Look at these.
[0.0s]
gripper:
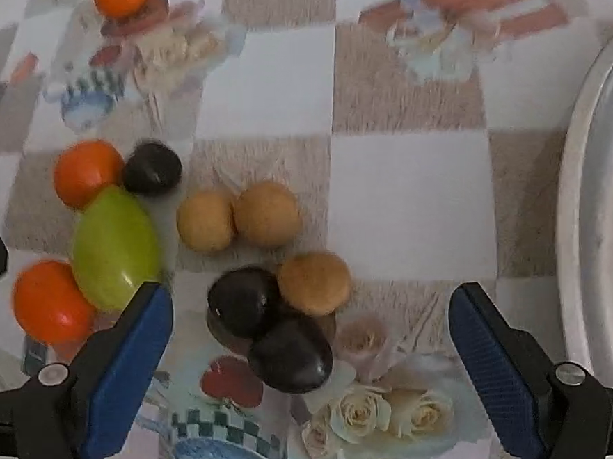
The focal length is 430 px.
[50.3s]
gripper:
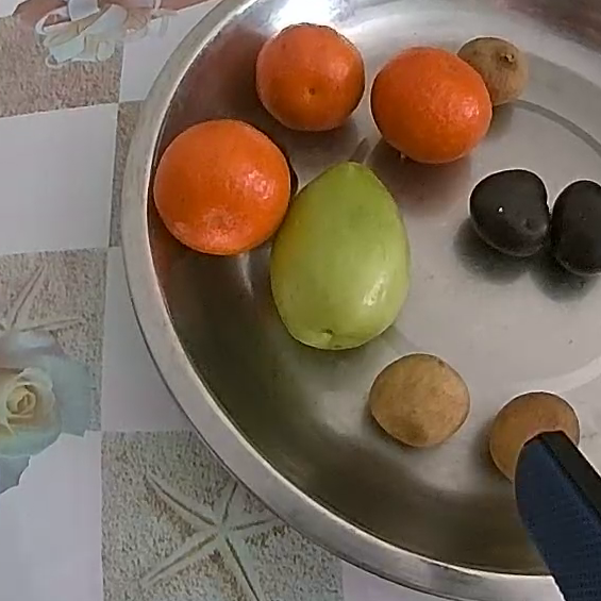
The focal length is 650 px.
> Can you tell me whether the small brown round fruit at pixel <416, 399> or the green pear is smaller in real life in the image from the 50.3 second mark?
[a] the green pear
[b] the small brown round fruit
[b] the small brown round fruit
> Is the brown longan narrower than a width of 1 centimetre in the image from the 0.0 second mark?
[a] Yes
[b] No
[b] No
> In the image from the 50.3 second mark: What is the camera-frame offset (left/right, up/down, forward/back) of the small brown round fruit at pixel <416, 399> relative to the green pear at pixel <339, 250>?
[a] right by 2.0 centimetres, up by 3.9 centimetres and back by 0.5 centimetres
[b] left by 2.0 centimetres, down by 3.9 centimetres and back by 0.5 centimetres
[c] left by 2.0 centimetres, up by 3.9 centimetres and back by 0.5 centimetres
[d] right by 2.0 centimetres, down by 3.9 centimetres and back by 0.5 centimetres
[d] right by 2.0 centimetres, down by 3.9 centimetres and back by 0.5 centimetres
